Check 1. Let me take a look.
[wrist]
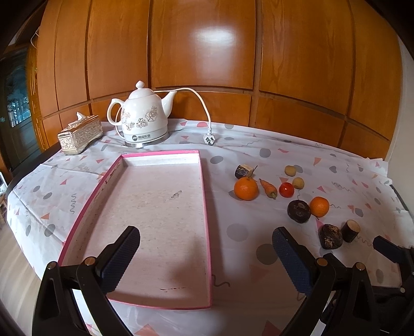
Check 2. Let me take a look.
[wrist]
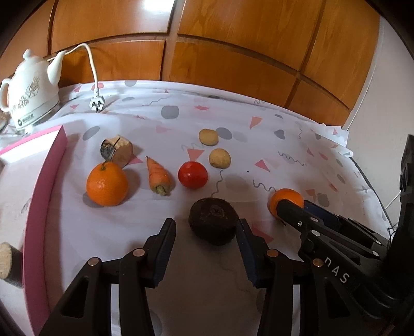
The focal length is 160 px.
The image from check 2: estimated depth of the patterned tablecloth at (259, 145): 27.3 cm
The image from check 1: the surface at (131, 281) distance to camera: 14.1 cm
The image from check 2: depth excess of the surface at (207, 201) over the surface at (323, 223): 4.1 cm
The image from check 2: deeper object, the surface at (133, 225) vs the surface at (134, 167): The surface at (134, 167)
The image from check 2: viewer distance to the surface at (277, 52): 30.1 cm
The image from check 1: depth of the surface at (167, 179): 30.5 cm
